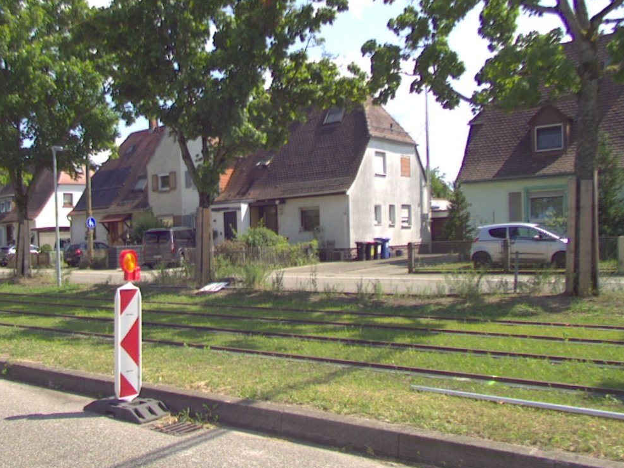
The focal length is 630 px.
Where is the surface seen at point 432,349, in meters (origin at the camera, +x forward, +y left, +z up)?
(8.91, -1.57, -1.51)

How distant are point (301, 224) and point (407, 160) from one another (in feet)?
24.5

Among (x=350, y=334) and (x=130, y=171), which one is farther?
(x=130, y=171)

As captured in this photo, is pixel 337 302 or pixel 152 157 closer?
pixel 337 302

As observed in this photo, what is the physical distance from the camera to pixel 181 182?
124ft

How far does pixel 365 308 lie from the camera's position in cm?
1380

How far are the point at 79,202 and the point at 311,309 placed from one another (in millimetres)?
41521

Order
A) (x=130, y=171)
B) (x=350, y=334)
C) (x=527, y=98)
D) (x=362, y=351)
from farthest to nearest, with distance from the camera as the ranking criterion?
(x=130, y=171) → (x=527, y=98) → (x=350, y=334) → (x=362, y=351)

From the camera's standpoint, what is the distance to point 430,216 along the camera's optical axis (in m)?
38.9

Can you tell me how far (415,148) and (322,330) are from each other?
91.2ft

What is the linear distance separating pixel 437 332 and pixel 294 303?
495cm

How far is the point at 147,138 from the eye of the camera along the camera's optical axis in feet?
150

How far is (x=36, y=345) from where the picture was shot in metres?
9.13

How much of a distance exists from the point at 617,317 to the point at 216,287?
963 cm

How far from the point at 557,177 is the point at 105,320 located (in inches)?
782

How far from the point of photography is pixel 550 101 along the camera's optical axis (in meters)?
14.3

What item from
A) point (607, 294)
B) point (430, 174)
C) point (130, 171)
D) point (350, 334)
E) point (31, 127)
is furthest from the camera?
point (130, 171)

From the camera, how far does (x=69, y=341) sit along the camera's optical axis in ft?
31.9

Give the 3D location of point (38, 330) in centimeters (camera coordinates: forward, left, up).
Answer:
(1103, 504, -174)

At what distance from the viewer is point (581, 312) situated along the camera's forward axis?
1232 centimetres

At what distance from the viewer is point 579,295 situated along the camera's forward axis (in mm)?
13614

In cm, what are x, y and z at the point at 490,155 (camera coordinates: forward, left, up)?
(2915, -743, 325)

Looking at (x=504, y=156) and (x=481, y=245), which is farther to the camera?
(x=504, y=156)
